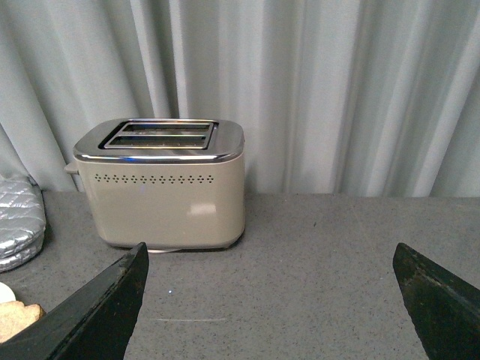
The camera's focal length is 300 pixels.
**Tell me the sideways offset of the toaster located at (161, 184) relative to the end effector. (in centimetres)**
Left 12.0 cm.

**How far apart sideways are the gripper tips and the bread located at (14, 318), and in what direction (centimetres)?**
Left 29.1 cm.

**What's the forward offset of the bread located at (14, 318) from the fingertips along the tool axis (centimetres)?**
Roughly 15.9 cm.

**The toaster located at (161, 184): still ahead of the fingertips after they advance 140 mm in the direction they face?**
Yes.

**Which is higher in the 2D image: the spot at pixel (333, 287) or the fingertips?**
The fingertips.

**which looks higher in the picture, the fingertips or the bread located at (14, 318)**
The fingertips.

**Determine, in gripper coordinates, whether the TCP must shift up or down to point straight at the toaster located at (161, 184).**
Down.

